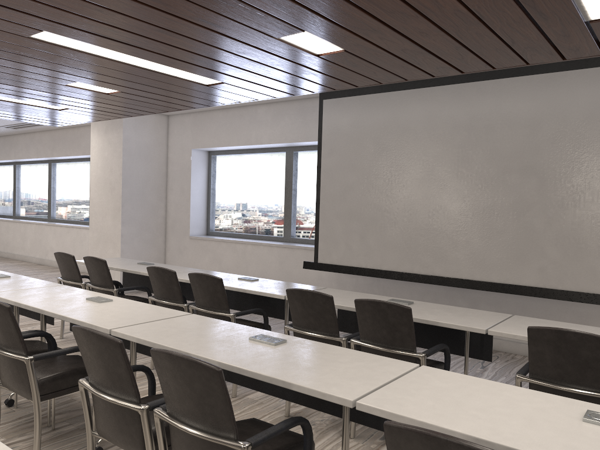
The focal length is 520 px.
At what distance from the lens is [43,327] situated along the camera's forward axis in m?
3.82

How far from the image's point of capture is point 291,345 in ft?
8.43

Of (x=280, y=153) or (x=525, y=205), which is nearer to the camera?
(x=525, y=205)

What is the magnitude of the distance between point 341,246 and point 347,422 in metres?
3.81

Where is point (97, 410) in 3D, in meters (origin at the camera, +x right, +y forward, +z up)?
(-0.92, 2.35, -0.84)

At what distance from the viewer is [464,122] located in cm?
510

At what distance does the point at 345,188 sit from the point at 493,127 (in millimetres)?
1738

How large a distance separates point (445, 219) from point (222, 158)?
450cm

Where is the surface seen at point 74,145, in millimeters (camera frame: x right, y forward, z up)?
(-4614, 10615, 1626)

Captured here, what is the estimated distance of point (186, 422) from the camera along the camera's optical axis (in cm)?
196

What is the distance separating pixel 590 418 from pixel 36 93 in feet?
16.7

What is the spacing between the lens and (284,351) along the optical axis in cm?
246

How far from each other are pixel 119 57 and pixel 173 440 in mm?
2675

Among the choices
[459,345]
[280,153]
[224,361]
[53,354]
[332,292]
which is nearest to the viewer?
[224,361]

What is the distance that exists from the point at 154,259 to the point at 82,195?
357 cm

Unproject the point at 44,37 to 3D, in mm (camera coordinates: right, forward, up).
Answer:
(-1591, 3232, 1169)

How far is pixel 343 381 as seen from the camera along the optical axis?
2074 millimetres

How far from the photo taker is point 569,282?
4.56m

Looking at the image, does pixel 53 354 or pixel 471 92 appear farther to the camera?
pixel 471 92

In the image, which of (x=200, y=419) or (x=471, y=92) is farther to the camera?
(x=471, y=92)

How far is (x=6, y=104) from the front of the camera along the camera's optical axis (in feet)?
18.3

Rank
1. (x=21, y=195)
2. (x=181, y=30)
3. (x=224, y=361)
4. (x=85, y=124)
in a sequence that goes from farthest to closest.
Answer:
(x=21, y=195)
(x=85, y=124)
(x=181, y=30)
(x=224, y=361)

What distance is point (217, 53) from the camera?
11.3ft
